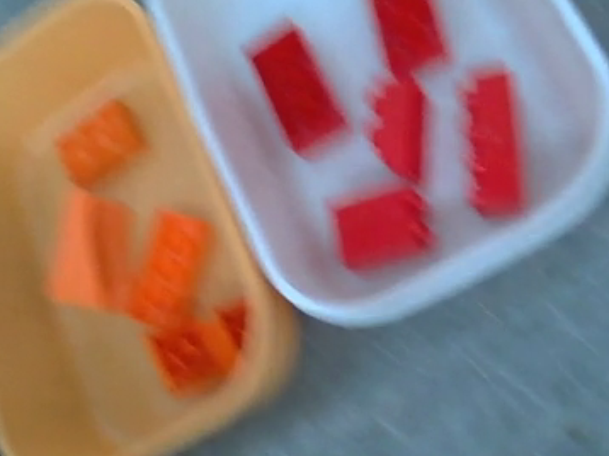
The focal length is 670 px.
For someone opposite the camera, to bring the orange brick at (x=106, y=138) closer to the red lego at (x=307, y=111), should I say move it to your right or left?
Answer:
left
If someone at the camera is told to take the rightmost of the two, which do they pick, the red lego at (x=307, y=111) or the orange brick at (x=106, y=138)?
Answer:
the red lego
